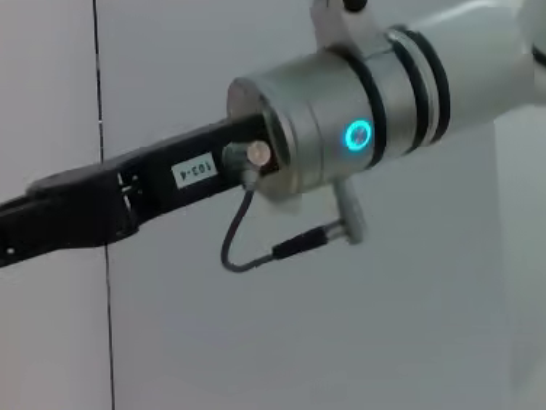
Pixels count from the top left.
Seen from the camera, the spot at (310,403) lies at a depth of 86 centimeters.
In this image, the depth of the spot at (308,25) is roughly 86 centimeters.
The picture puts the spot at (209,308) at a depth of 89 centimeters.
distance from the spot at (127,119) to the spot at (18,51) is roughly 16 centimeters
